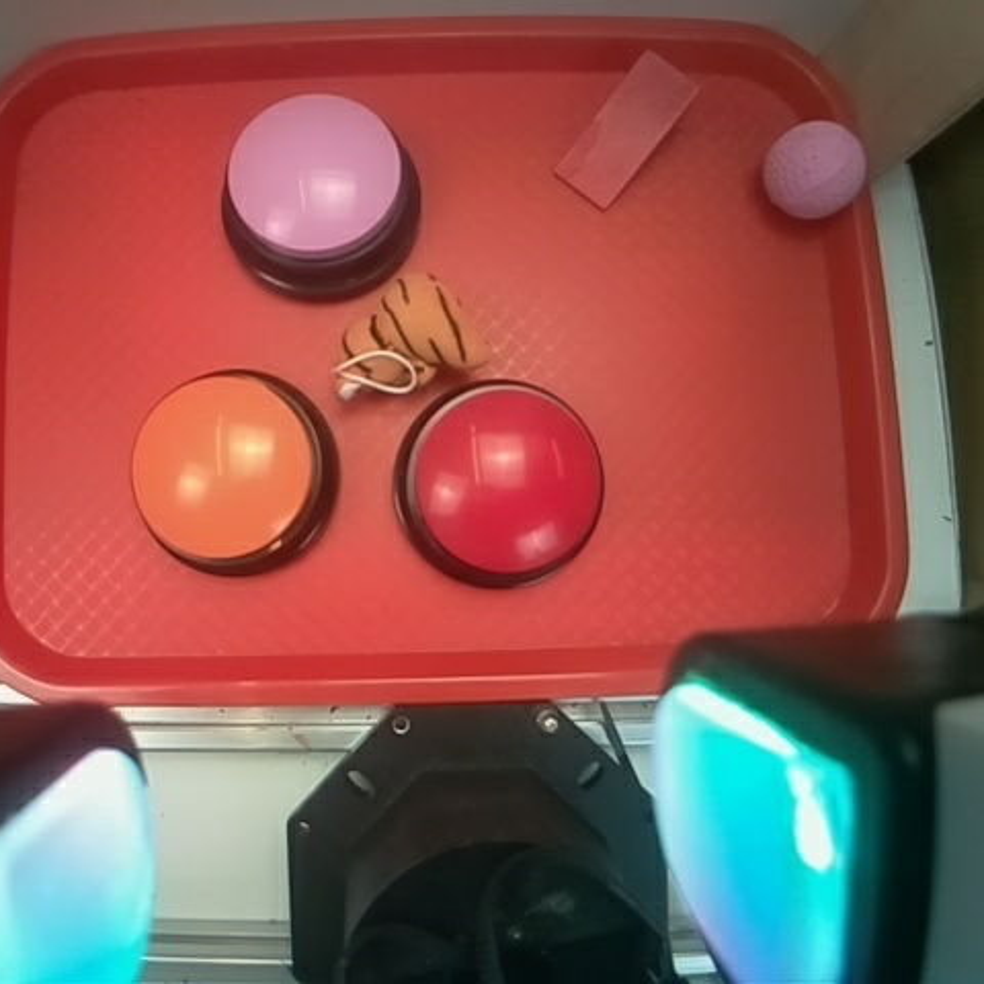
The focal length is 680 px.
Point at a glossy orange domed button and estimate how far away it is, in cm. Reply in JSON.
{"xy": [226, 468], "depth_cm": 26.3}
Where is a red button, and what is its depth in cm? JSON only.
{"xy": [503, 476], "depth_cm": 26.3}
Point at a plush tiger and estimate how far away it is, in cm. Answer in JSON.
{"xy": [419, 331], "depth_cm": 25.6}
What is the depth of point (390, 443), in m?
0.295
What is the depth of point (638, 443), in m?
0.298
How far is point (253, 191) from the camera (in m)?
0.272
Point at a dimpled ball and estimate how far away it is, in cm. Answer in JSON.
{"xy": [810, 167], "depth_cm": 27.5}
